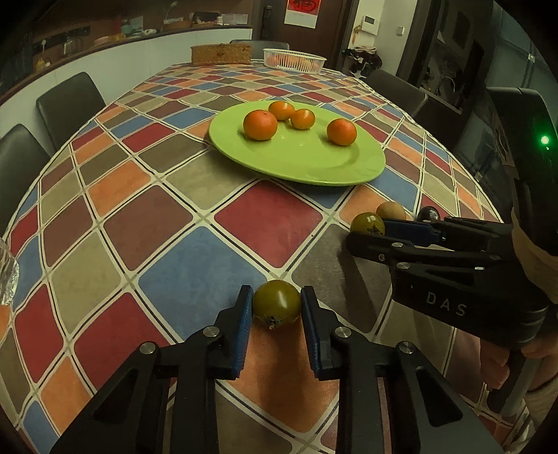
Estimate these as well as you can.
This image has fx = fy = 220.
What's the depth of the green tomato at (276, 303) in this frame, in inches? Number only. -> 4.1
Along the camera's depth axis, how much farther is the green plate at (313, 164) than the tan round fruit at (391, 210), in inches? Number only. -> 2.0
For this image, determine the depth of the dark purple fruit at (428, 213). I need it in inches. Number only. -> 7.1
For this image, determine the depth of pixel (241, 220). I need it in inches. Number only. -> 6.5
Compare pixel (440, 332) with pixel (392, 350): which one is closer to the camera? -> pixel (392, 350)
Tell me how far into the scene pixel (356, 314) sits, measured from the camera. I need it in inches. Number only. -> 5.1
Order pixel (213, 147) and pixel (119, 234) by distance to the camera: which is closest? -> pixel (119, 234)
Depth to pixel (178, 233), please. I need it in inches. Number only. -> 5.9
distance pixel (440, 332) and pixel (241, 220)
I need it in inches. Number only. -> 7.4
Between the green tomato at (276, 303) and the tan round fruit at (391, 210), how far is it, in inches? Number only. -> 5.1
